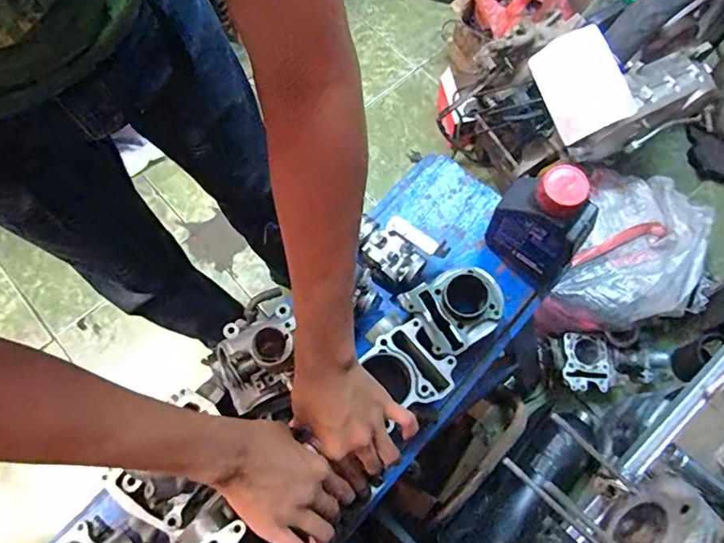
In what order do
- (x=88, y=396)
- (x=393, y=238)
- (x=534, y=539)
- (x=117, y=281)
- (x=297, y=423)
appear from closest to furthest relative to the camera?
(x=88, y=396) → (x=297, y=423) → (x=393, y=238) → (x=117, y=281) → (x=534, y=539)

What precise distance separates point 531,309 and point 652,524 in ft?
1.078

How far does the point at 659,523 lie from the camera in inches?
15.90

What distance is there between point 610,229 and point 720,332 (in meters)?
0.330

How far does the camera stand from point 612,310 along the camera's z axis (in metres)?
0.931

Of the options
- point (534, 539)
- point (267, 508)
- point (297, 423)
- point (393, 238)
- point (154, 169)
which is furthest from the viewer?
point (154, 169)

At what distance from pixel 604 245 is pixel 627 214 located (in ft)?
0.338

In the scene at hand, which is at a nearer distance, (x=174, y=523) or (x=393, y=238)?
(x=174, y=523)

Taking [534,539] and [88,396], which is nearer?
[88,396]

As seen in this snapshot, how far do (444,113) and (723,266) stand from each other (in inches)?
29.72

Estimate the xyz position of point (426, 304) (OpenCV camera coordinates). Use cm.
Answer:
(8.4, 4.2, 62.0)

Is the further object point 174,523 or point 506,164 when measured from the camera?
point 506,164

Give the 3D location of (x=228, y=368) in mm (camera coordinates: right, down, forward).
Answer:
(-158, 117, 604)

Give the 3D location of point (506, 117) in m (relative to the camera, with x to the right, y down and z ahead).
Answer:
(0.302, -0.320, 1.011)

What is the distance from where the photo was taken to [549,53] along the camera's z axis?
988 millimetres

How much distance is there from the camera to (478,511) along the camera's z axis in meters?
0.911

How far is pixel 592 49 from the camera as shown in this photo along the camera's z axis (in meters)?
0.947

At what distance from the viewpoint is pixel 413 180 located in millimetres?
756

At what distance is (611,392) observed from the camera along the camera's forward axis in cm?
101.2

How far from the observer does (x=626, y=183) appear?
3.497ft

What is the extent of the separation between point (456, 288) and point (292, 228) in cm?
30.6

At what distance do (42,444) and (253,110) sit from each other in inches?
20.00

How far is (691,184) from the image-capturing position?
1.202 meters
